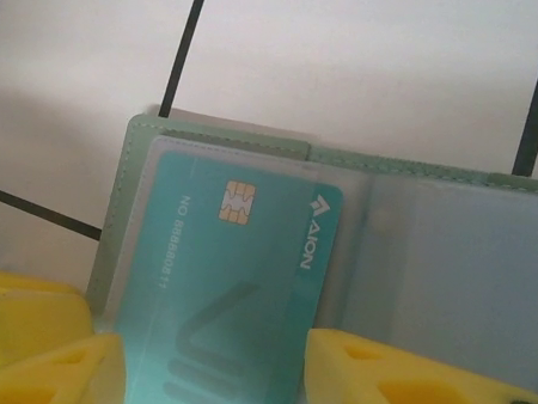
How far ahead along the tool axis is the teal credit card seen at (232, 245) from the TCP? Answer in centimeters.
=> ~3.8cm
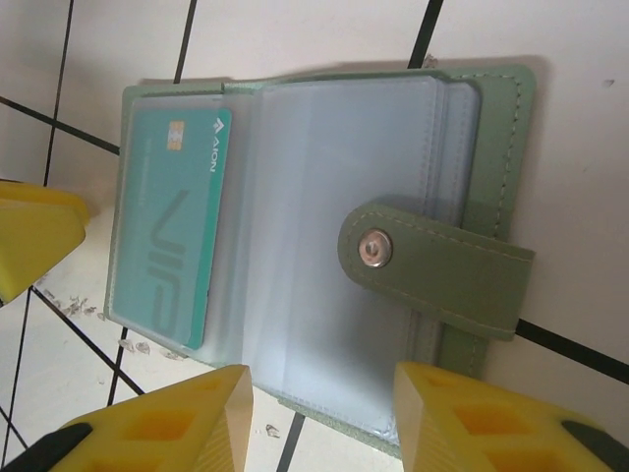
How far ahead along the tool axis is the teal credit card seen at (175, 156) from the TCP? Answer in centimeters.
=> ~7.5cm
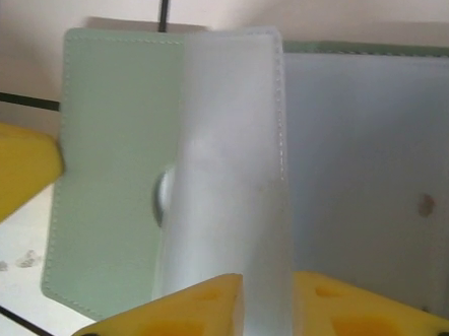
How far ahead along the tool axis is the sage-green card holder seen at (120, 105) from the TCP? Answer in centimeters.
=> ~6.5cm
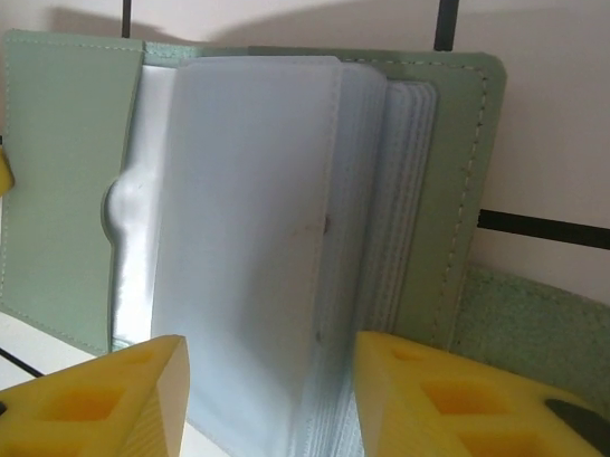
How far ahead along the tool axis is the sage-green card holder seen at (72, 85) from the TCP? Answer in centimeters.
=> ~7.4cm
